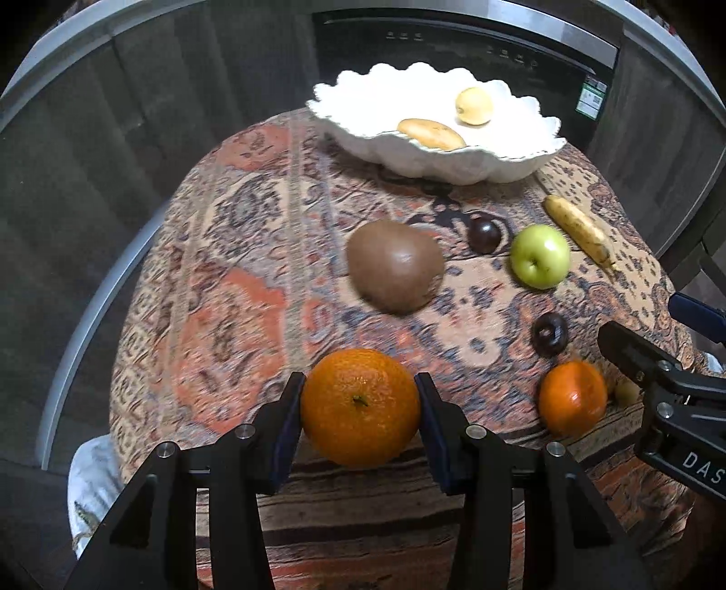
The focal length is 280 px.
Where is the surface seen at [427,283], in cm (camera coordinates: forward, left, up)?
(15.5, -3.8, 1.4)

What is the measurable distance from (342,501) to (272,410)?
0.084 meters

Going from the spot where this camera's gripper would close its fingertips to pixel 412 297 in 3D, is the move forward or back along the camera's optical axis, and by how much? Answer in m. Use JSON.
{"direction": "forward", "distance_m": 0.027}

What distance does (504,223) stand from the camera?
0.714ft

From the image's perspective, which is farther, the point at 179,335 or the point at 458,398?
the point at 179,335

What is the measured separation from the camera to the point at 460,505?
4.69 inches

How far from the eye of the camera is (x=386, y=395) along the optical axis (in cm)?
9.1

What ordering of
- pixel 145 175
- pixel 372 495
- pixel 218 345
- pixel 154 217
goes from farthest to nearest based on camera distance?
pixel 154 217 > pixel 145 175 > pixel 218 345 > pixel 372 495

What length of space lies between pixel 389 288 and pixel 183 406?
160 millimetres

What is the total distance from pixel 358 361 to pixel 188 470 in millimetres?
69

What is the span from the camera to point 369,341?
174 millimetres

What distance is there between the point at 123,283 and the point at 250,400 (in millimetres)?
364

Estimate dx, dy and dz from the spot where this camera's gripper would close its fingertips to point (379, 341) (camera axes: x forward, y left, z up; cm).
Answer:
(4.3, -1.3, 1.4)

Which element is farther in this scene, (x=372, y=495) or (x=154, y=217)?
(x=154, y=217)

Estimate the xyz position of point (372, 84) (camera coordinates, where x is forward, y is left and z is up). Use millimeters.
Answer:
(294, -18, 310)

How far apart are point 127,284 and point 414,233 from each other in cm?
44.4

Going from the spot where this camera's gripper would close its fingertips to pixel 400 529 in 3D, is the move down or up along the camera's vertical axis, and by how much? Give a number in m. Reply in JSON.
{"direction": "down", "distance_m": 0.086}

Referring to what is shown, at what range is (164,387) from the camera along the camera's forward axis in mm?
164

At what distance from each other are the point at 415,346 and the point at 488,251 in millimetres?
98

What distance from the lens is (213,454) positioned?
0.063 metres

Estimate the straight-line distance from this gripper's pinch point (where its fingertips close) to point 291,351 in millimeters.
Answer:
61

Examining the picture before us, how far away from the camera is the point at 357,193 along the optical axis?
0.245m

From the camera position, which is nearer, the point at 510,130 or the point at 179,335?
the point at 179,335

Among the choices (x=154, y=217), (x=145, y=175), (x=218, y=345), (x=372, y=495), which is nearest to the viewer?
(x=372, y=495)

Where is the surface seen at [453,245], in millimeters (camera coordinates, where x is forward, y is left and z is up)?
(209, -74, 50)

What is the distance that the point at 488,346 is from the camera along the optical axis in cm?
16.6

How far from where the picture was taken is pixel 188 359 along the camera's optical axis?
6.85 inches
